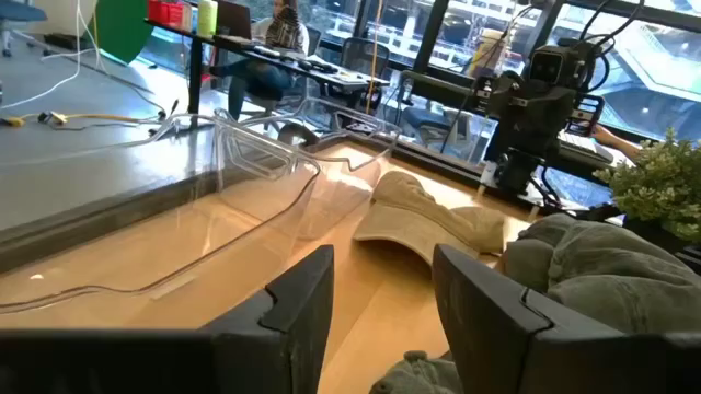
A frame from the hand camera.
Operator: For someone behind the camera facing the same way, is the grey-green cap seen at 613,278 on their left-hand side?
Robot: no
Operator: If the grey-green cap seen at 613,278 is handed over to where the lone beige cap seen at 422,213 sits, which way does it travel in the image, left or right?
Robot: left
